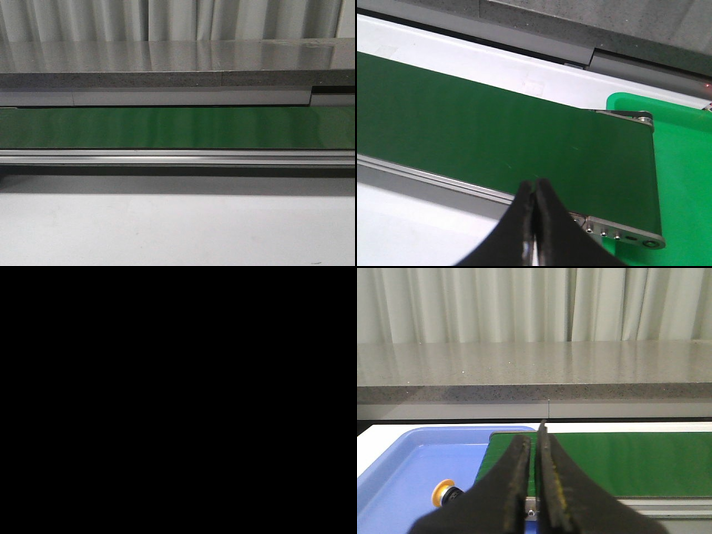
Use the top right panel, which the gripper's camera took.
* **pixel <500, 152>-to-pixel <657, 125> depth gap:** 156 mm
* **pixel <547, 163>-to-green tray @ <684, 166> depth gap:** 107 mm
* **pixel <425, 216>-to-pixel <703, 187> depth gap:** 76 mm
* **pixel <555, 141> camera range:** 326 mm
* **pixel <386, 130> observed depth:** 303 mm
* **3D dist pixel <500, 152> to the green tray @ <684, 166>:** 286 mm
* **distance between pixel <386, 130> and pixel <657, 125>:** 403 mm
